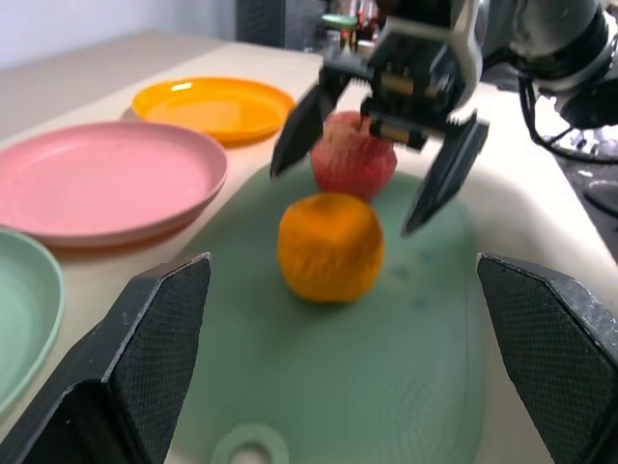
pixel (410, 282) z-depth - 26.6 cm
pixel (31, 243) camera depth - 22.8 cm
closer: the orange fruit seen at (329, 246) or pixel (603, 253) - the orange fruit seen at (329, 246)
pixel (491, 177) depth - 41.9 cm
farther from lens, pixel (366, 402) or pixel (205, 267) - pixel (366, 402)
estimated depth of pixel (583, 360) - 6.4 cm
